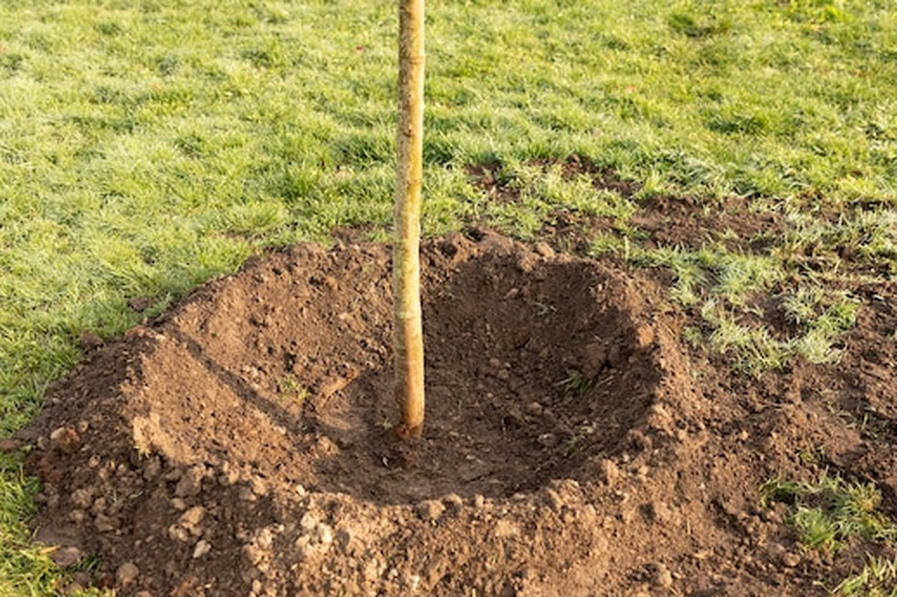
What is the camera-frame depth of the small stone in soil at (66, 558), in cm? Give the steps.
Opposite edges: (50, 556), (82, 556)
Actual size parallel to the image plane ~ 11.7 cm
Size in the image = 82 - 50 = 32 px
Focal length ~ 910 px
Depth = focal length * actual size / size in the image = 910 * 11.7 / 32 = 332.7 cm
